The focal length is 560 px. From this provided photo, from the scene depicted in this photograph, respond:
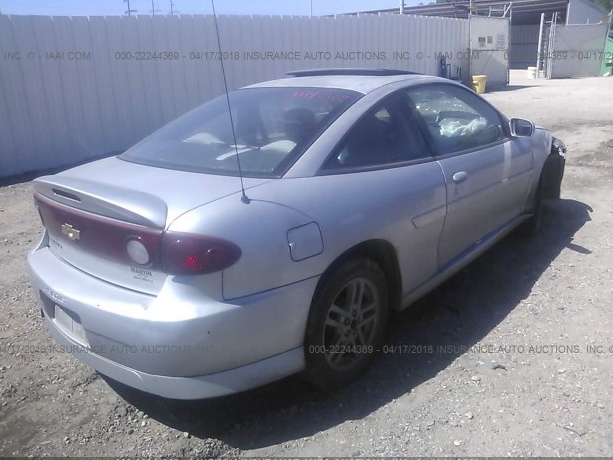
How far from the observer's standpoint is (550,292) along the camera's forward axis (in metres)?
4.14

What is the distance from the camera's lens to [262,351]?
8.35ft

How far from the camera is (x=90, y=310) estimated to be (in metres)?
2.57

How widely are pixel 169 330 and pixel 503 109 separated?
46.3 feet

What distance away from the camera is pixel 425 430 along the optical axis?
108 inches

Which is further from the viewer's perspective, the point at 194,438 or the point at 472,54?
the point at 472,54

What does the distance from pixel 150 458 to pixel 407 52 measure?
613 inches

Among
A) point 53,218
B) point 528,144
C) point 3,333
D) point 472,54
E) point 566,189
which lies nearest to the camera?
point 53,218

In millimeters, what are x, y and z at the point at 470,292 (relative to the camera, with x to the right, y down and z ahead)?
(1233, 470, 4205)

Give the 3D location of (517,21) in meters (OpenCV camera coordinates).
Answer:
(13.69, -13.53, 36.32)

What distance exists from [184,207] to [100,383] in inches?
55.2

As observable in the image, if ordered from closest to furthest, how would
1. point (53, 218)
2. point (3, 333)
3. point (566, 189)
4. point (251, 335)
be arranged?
point (251, 335) → point (53, 218) → point (3, 333) → point (566, 189)

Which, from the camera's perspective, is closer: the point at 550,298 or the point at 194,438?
the point at 194,438

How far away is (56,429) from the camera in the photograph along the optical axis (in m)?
2.84

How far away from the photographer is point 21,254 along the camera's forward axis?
5255 millimetres

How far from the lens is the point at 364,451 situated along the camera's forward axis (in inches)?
103

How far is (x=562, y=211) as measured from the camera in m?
5.95

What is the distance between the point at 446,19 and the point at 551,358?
17.0 meters

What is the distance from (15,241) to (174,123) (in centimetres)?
291

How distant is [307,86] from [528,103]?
14025 mm

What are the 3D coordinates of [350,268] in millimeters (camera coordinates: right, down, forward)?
(225, 197, 2855)

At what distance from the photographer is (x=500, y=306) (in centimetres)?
396

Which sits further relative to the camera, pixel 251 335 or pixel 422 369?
pixel 422 369
